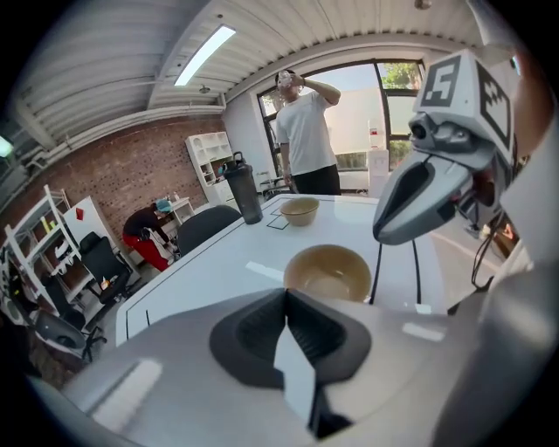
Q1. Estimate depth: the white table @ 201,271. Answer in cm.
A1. 28.6 cm

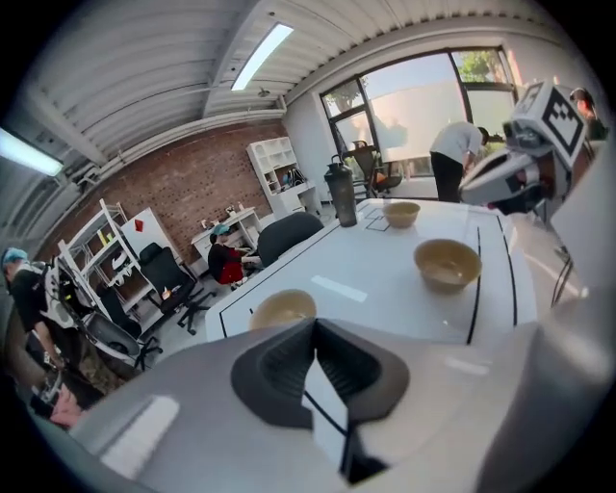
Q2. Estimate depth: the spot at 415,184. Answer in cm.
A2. 213.3 cm

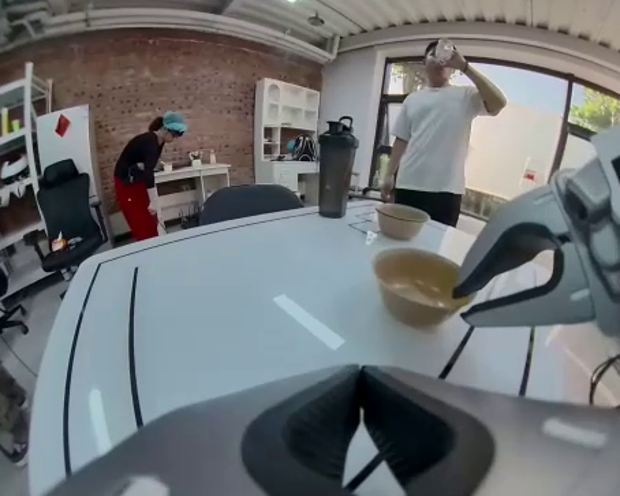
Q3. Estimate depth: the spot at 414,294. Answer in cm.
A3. 23.1 cm

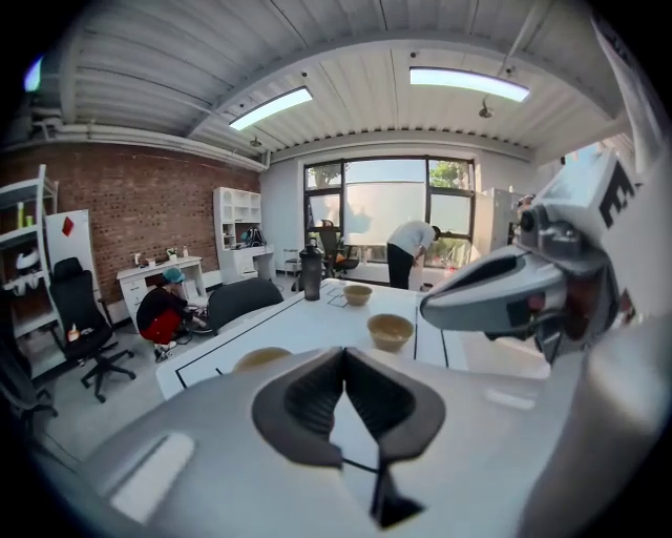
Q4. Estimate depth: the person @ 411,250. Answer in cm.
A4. 186.4 cm

